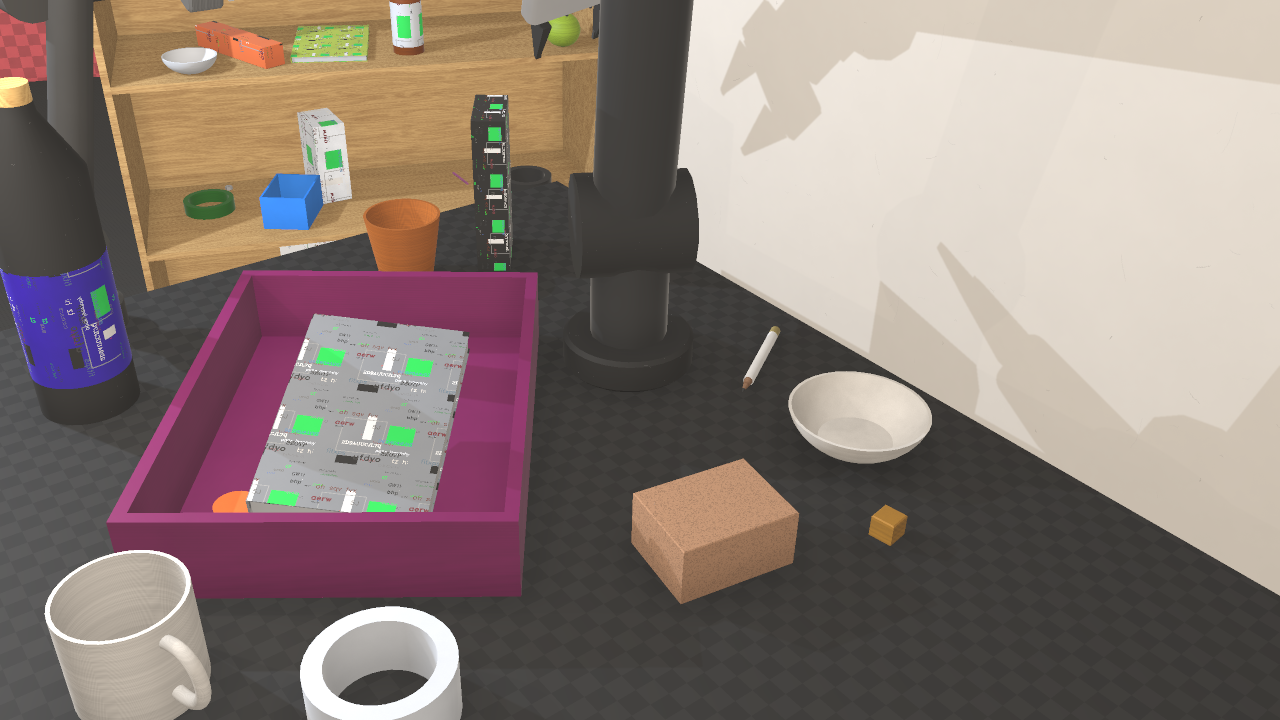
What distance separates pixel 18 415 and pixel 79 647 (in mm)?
437

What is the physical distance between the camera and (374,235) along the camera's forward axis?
50.57 inches

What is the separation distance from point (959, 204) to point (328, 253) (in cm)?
74.1

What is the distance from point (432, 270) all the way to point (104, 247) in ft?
1.25

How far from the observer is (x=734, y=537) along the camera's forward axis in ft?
2.92

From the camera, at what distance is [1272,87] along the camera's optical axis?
101.1 cm

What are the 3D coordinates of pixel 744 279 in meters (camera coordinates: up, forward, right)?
(0.116, 1.667, 0.150)

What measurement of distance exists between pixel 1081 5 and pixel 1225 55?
0.495ft

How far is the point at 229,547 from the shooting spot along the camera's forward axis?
86.4cm

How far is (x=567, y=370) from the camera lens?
3.878ft

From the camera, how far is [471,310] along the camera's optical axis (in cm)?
120.9

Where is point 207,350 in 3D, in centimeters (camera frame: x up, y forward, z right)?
(0.9, 105.3, -39.2)

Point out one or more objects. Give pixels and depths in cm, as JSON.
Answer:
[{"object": "box", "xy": [713, 529], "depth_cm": 89.4}]

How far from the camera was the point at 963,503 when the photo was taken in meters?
1.02

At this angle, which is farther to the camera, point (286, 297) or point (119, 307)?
point (286, 297)

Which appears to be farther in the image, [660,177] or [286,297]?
[286,297]

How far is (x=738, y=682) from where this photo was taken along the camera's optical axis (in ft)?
2.73

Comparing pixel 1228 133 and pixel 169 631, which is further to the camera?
pixel 1228 133
